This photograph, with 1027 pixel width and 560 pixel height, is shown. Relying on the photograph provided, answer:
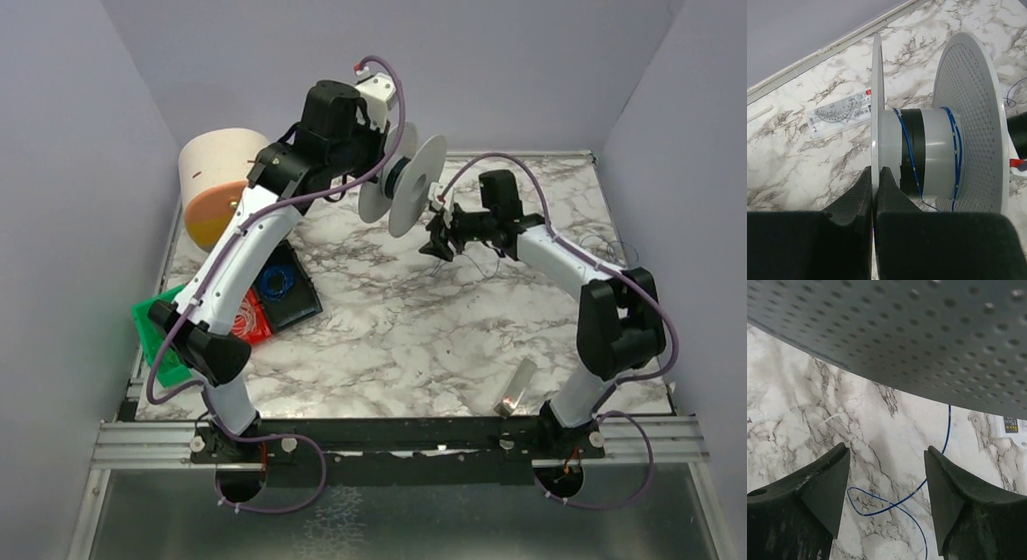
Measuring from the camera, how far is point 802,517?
0.079 m

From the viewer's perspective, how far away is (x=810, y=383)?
289 millimetres

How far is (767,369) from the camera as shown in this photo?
287mm

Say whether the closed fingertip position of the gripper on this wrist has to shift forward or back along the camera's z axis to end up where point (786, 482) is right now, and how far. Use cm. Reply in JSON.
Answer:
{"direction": "back", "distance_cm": 6.0}

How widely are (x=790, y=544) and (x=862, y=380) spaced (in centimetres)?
24.3

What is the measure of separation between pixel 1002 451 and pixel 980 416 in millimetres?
53

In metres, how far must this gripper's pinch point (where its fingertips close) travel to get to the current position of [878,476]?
0.132

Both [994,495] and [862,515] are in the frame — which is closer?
[994,495]

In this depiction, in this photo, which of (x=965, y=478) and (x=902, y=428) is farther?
(x=902, y=428)

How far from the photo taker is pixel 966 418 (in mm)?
299

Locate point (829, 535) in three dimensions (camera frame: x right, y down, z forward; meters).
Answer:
(-0.027, 0.055, 0.109)

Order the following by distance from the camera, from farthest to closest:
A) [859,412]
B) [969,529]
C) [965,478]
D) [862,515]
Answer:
1. [859,412]
2. [862,515]
3. [965,478]
4. [969,529]

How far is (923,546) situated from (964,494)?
0.746 ft

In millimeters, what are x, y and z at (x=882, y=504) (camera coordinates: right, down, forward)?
(-6, 98, 266)

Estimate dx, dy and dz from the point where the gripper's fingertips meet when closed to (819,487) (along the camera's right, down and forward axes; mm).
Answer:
(-27, 7, -54)

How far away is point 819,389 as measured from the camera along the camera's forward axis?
0.288 meters

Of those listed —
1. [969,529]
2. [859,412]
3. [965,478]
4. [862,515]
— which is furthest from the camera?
[859,412]

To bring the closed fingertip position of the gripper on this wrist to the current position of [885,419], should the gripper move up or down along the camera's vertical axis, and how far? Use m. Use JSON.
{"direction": "up", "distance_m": 0.021}

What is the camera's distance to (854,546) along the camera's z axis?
253 millimetres

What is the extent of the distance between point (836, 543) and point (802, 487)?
20.5 cm

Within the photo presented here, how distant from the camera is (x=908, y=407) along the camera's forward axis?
0.294 m

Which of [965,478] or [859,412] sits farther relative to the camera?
[859,412]

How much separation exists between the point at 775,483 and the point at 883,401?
21.4cm

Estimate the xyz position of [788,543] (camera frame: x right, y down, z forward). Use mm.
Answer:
(-30, 37, 69)

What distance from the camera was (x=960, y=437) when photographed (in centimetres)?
29.3

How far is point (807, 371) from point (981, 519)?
0.928 feet

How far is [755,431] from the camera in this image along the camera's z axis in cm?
27.0
